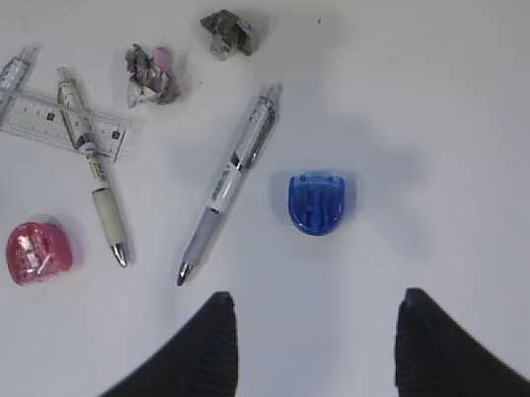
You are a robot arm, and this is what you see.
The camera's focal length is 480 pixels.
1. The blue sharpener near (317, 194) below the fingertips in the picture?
No.
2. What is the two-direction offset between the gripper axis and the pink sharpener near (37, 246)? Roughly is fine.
Aligning the claw with the pink sharpener near (37, 246) in the gripper's frame takes 18 centimeters to the left and 9 centimeters down.
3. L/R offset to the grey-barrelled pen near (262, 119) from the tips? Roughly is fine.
Just about 3 centimeters to the left.
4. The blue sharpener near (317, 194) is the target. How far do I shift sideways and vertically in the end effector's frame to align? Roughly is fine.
Move 1 centimeter to the right and 5 centimeters down.
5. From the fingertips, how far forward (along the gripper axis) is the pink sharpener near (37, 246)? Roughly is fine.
It's 19 centimeters.
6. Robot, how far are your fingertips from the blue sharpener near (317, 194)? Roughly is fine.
About 19 centimeters from the blue sharpener near (317, 194).
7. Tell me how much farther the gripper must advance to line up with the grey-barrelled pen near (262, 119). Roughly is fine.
Roughly 22 centimeters ahead of the tips.
